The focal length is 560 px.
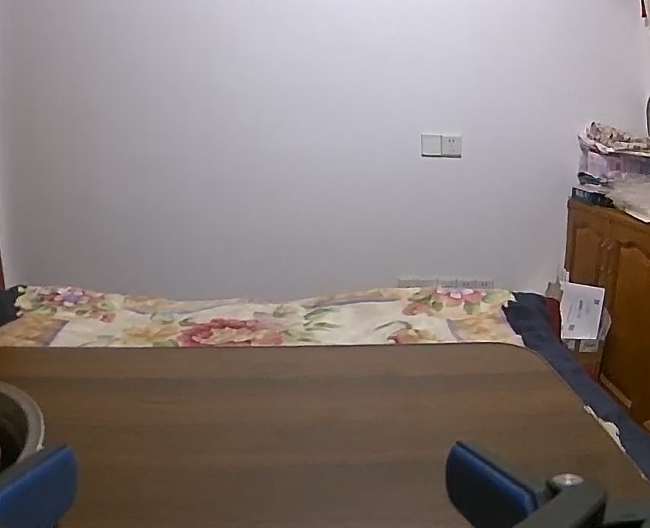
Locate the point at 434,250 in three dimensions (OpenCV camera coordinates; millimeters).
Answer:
(463, -60, 2349)

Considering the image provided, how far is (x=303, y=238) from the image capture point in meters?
2.33

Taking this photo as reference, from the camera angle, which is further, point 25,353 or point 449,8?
point 449,8

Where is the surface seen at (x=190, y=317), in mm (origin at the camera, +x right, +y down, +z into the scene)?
(-362, 143, 1491)

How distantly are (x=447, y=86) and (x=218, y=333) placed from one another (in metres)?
1.46

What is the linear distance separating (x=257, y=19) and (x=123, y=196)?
0.93m

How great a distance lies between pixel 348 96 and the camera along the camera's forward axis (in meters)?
2.21

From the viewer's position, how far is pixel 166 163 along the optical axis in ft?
7.40

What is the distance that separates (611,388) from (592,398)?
1006mm

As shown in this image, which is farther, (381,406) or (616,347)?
(616,347)

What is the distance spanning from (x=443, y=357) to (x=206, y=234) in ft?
6.26

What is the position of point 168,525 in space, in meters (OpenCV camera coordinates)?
(-0.086, 0.147, 0.284)

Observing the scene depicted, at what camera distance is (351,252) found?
234.8 centimetres

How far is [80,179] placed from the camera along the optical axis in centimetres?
226.0

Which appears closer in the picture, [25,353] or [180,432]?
[180,432]

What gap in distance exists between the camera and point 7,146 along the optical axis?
2.22 metres

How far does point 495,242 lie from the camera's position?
2344mm

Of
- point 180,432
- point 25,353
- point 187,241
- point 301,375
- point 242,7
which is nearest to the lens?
point 180,432

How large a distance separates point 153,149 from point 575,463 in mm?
2180

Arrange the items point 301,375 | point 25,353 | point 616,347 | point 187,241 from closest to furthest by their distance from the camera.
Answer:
point 301,375, point 25,353, point 616,347, point 187,241

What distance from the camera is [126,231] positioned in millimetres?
2310

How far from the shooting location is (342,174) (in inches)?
89.79

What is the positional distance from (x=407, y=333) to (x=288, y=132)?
1.18 metres
